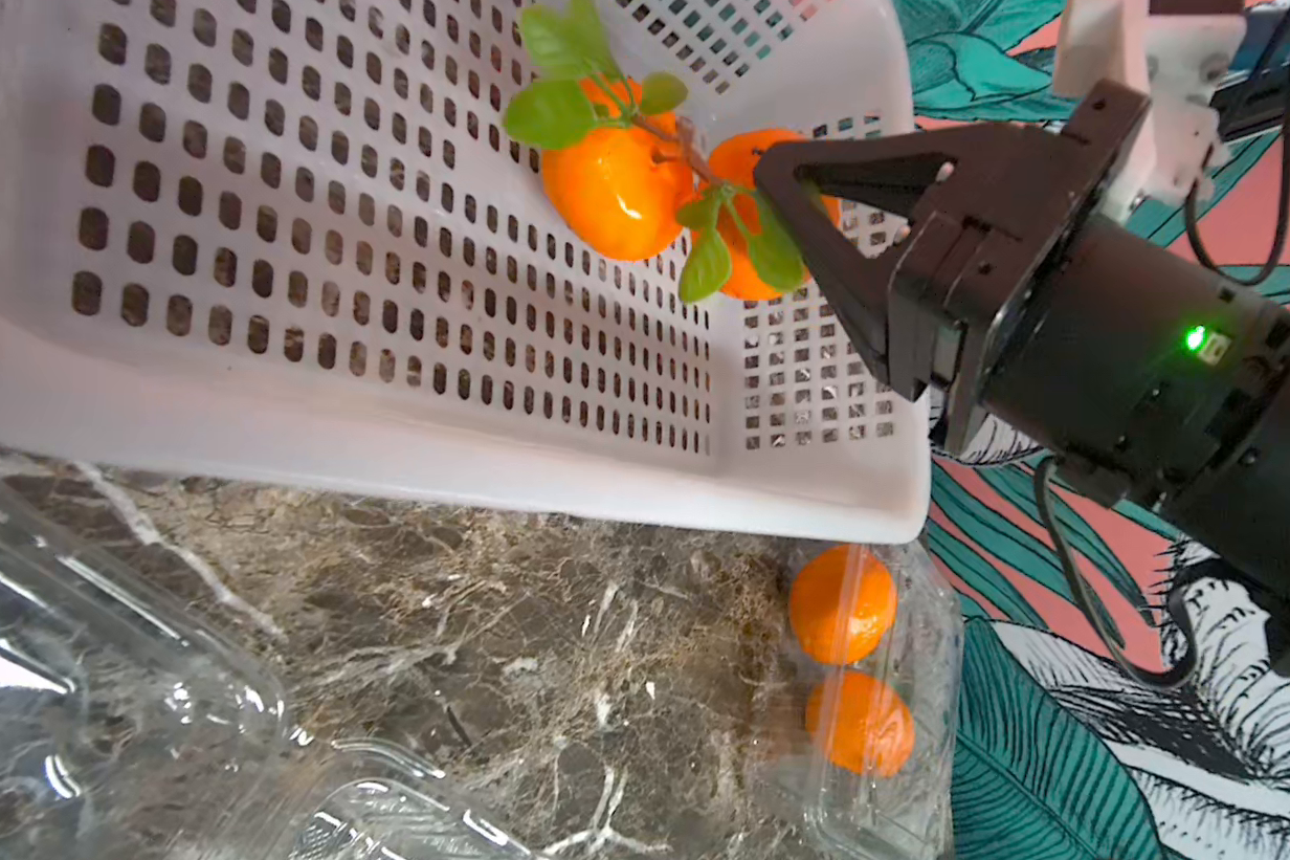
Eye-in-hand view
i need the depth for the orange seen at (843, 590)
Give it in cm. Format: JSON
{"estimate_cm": 37}
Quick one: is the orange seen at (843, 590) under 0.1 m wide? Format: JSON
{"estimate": true}
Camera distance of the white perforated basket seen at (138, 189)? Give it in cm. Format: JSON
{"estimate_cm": 19}
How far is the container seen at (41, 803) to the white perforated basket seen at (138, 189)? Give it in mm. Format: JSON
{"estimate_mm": 146}
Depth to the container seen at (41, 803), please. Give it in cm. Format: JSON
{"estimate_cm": 17}
